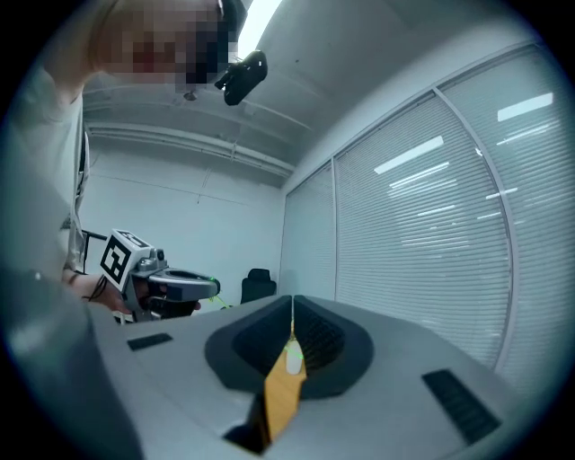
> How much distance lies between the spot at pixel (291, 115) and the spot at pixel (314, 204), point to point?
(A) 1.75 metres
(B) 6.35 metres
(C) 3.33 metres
A
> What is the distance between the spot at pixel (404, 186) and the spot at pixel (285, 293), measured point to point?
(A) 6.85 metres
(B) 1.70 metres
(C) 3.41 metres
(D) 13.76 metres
B
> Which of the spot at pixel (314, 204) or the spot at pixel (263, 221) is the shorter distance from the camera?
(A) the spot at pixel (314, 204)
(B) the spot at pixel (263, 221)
A
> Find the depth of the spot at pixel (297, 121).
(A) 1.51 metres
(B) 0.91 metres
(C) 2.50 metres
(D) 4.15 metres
A
